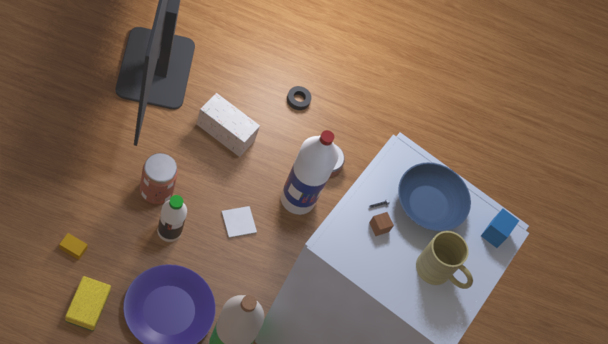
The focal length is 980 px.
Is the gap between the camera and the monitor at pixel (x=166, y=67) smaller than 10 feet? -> yes
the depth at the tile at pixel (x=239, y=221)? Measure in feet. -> about 7.6 feet
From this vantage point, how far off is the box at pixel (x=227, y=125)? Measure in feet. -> about 7.8 feet
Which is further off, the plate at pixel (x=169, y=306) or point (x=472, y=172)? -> point (x=472, y=172)
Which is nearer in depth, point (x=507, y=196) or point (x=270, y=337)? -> point (x=270, y=337)
